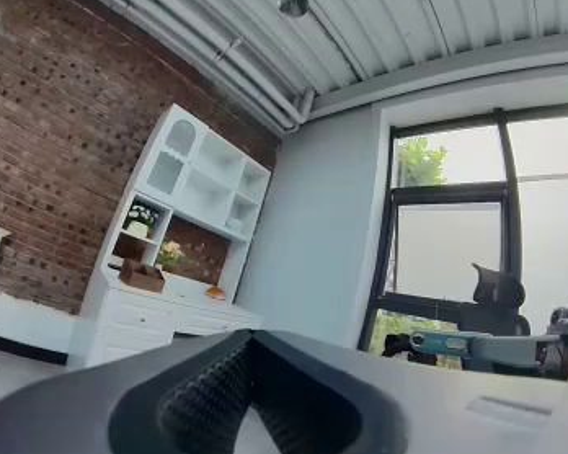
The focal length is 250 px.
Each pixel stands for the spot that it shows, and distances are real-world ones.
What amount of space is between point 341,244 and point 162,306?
131.2 centimetres

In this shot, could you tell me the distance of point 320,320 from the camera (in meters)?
1.75

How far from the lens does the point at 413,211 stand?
1.94 m

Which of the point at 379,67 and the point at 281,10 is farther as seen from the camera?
the point at 379,67

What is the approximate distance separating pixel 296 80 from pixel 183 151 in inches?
60.20

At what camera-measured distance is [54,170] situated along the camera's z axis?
45.07 inches

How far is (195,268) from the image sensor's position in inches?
77.94

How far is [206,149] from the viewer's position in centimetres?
188.5

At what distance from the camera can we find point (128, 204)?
1.28 metres

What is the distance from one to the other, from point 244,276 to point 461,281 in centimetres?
183.2

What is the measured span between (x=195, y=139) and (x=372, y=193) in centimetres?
137.5

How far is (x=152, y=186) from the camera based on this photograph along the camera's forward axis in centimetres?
138.0

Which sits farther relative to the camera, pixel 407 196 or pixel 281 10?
pixel 407 196

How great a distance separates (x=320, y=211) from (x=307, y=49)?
57.97 inches

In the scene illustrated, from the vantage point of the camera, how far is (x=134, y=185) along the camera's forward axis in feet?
4.25

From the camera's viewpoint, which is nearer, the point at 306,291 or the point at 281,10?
the point at 281,10

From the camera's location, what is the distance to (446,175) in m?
1.82

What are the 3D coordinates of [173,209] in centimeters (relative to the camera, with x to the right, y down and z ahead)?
(-71.7, -10.9, 150.1)

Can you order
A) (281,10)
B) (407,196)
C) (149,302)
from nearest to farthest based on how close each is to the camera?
(149,302), (281,10), (407,196)

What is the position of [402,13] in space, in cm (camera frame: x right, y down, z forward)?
(94.6, -157.1, 142.2)

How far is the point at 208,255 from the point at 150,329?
40.79 inches

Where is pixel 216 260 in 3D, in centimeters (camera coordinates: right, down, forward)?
(-60.2, 30.5, 214.2)

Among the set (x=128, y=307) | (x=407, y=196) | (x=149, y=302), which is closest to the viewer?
(x=128, y=307)
